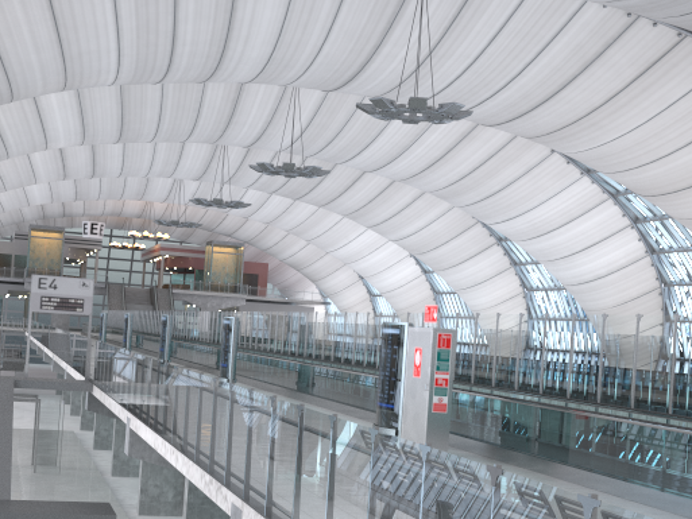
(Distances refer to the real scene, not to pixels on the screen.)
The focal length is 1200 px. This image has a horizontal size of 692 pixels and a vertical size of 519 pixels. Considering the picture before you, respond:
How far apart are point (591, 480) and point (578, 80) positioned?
35183 millimetres

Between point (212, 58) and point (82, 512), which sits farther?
point (212, 58)

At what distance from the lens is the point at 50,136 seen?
205ft

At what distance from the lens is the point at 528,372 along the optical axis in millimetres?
19977

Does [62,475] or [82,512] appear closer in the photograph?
[82,512]

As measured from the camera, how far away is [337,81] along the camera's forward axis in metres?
49.6

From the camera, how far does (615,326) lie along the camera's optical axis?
1731 centimetres

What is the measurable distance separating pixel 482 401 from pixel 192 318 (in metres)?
37.8

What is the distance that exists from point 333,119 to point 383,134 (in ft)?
9.68

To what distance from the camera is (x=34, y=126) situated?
60.7 meters

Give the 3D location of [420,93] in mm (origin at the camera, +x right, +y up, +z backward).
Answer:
(3089, 6892, -50406)

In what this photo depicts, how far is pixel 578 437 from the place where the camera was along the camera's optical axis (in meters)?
14.9

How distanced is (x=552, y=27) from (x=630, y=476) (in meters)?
33.5

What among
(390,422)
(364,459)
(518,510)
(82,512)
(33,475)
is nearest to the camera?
(518,510)

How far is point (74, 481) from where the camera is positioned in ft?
154

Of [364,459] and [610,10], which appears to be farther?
[610,10]

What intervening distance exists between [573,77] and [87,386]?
2592 centimetres

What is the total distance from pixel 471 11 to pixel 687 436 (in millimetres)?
33424

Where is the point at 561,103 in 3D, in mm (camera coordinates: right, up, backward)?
(8755, 6323, -49107)

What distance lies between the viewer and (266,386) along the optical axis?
103ft

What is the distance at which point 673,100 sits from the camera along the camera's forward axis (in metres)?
47.9

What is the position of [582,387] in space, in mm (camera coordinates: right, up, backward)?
(3580, -1948, -18109)

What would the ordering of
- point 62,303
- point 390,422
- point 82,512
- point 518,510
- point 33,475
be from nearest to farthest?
1. point 518,510
2. point 390,422
3. point 82,512
4. point 62,303
5. point 33,475
